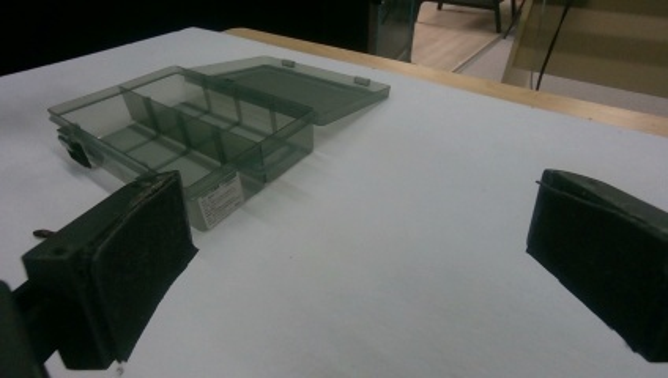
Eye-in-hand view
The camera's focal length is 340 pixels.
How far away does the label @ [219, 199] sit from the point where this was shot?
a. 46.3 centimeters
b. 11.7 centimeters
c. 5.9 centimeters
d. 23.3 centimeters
d
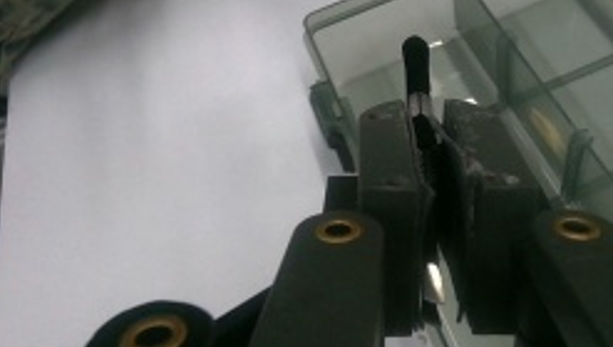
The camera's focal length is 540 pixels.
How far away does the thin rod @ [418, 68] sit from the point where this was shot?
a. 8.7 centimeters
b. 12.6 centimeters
b
